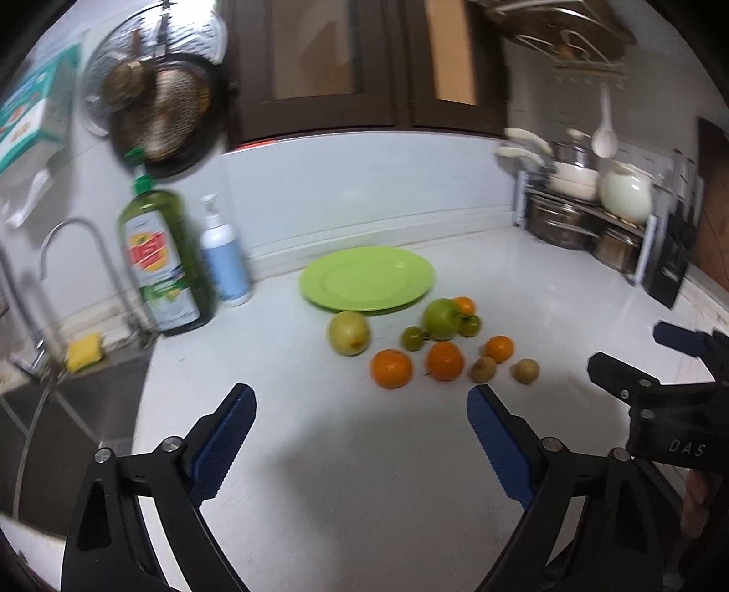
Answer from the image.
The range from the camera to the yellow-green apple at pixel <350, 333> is 299mm.
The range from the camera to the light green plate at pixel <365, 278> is 467mm.
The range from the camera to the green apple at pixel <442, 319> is 309mm.
